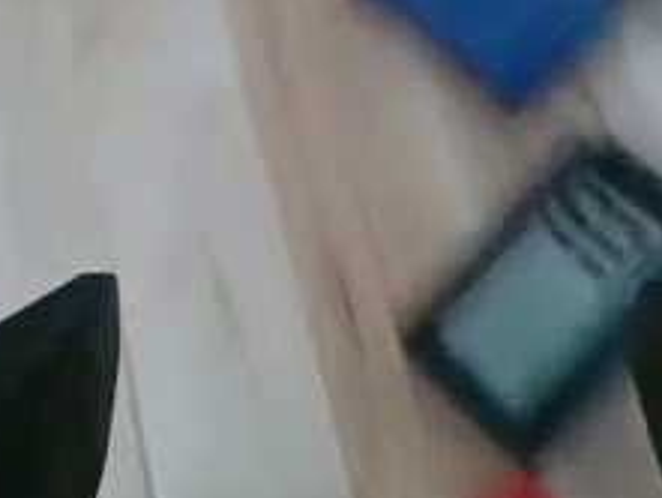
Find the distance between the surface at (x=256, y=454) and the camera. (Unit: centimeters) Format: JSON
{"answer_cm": 22}
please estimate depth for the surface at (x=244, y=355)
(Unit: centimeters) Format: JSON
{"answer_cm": 22}
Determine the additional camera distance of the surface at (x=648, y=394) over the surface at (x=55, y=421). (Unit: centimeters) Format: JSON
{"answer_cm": 2}
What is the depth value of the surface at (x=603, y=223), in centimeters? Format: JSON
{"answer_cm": 20}
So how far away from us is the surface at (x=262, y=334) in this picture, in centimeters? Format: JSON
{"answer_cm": 22}
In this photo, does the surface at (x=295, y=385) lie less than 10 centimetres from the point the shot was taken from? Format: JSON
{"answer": false}
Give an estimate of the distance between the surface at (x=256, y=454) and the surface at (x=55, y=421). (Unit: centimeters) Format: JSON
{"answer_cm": 14}
